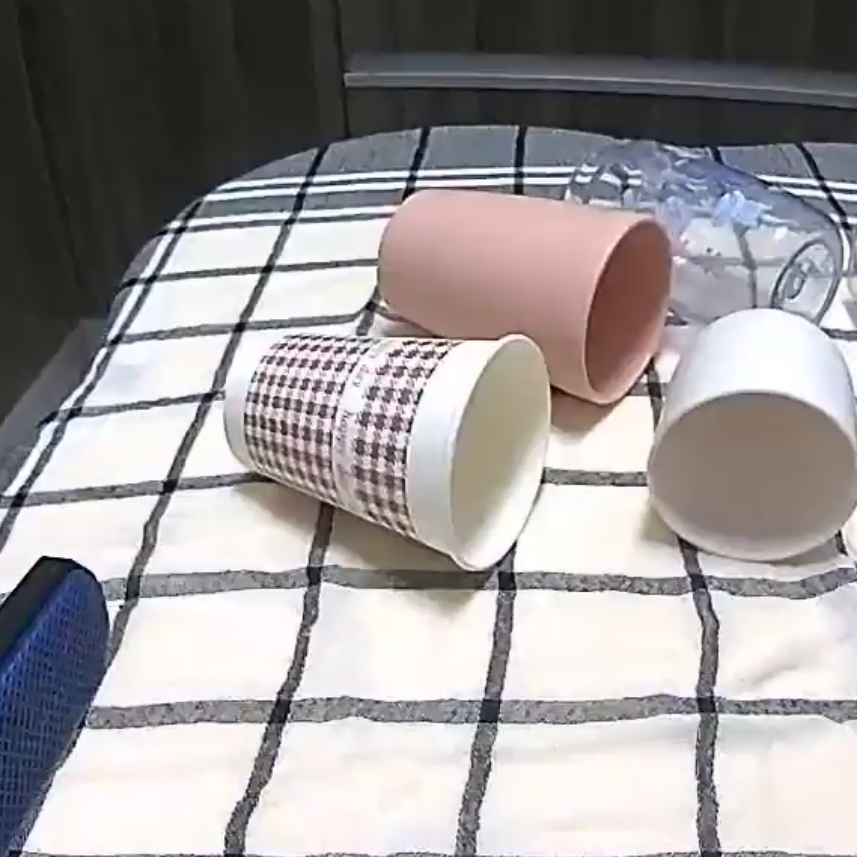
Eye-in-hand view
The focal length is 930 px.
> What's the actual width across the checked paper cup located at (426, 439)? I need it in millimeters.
57 mm
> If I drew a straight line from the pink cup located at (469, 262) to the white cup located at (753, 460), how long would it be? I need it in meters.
0.136 m
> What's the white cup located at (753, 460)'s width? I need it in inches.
2.4 in
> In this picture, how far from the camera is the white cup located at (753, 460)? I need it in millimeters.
268 mm
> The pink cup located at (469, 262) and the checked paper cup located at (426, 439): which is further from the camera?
the pink cup
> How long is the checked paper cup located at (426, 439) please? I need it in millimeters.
103 mm
